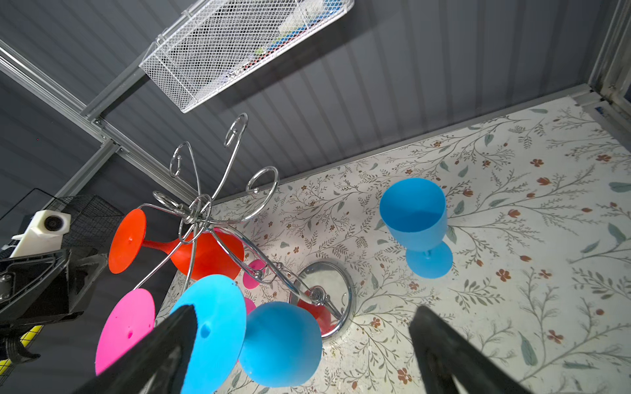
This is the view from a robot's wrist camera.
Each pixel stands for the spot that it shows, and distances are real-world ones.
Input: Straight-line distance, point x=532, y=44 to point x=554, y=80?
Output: Approx. 10.6cm
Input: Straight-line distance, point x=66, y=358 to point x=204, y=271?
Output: Approx. 56.0cm
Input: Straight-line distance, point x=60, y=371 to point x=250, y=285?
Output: Approx. 49.8cm
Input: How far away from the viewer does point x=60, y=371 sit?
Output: Approx. 54.5cm
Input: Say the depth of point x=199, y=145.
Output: Approx. 73.7cm
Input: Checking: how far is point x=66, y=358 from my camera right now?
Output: Approx. 55.8cm
